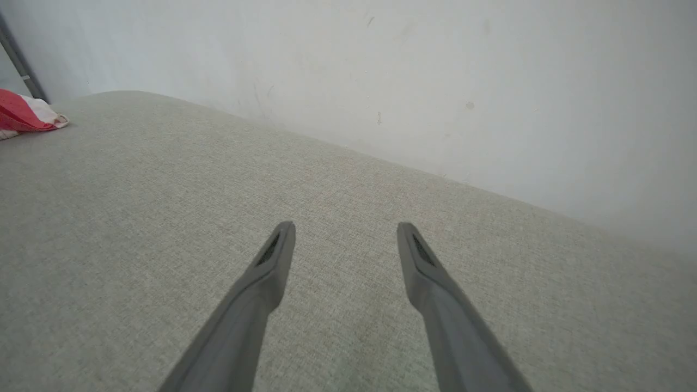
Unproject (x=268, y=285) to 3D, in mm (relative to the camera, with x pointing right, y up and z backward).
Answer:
(-24, -28, -82)

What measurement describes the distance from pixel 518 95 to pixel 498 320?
0.284m

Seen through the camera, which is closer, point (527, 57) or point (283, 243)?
point (283, 243)

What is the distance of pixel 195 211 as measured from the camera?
0.200 meters

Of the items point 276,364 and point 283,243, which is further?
point 276,364

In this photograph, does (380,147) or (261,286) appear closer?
(261,286)

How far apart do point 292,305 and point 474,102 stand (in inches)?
13.17

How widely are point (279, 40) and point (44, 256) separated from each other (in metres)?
0.419

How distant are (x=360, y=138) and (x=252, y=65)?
0.249m

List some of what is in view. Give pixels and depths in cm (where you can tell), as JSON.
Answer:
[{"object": "white wall", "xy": [435, 82], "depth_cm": 35.9}, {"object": "garment", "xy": [22, 111]}]

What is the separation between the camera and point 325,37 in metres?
0.403

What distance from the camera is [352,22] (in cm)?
37.2

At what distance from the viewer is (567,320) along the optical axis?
0.493 ft

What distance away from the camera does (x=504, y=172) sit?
0.376 m

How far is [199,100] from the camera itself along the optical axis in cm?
64.8

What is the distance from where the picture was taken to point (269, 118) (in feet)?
1.836

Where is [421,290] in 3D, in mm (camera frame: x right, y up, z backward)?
(22, -29, -80)

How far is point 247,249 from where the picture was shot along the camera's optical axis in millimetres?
174
